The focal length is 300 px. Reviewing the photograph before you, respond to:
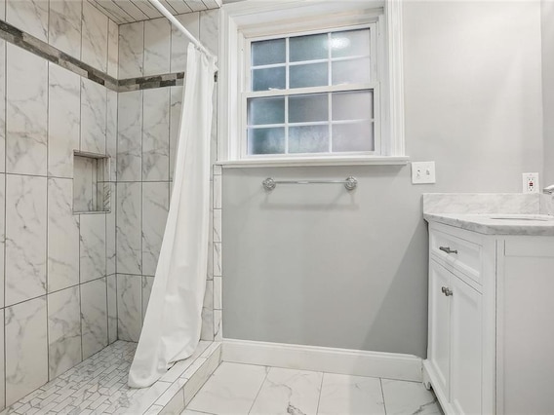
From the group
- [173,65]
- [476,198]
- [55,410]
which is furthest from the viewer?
[173,65]

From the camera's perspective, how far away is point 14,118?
1.37 metres

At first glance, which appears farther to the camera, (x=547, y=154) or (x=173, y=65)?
(x=173, y=65)

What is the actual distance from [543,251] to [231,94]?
5.49ft

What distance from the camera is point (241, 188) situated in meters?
1.83

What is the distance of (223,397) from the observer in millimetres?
1491

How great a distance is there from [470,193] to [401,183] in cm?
34

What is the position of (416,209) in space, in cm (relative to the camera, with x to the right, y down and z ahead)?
(76, 1, 163)

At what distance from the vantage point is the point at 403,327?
64.9 inches

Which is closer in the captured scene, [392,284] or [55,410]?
[55,410]

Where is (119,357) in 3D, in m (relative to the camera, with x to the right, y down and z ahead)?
(-0.93, 0.88, 1.77)

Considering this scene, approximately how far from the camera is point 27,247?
56.1 inches

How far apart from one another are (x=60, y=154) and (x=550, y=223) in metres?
2.13

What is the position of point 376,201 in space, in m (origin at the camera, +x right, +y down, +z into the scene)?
(0.55, -0.04, 1.67)

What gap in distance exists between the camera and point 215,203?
1.86 meters

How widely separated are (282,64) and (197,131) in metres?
0.74

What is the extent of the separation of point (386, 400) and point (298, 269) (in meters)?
0.77

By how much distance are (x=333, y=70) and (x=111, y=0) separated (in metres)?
1.37

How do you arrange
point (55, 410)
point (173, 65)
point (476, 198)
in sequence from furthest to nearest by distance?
point (173, 65), point (476, 198), point (55, 410)

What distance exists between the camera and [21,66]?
1402 millimetres

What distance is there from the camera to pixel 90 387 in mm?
1449

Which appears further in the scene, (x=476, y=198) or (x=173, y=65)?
(x=173, y=65)

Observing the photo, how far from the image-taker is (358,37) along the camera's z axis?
1.85 metres
